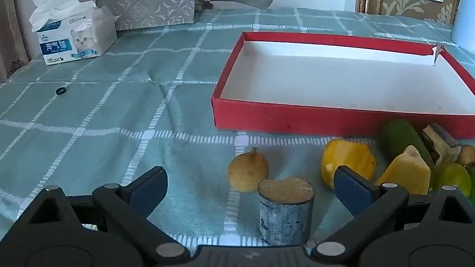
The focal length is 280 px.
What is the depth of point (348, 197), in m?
0.114
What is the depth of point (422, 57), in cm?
36.9
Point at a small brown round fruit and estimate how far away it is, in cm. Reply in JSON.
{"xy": [249, 168], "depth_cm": 18.8}
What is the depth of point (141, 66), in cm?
37.9
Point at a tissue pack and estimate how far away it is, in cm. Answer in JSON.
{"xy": [82, 36], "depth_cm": 39.2}
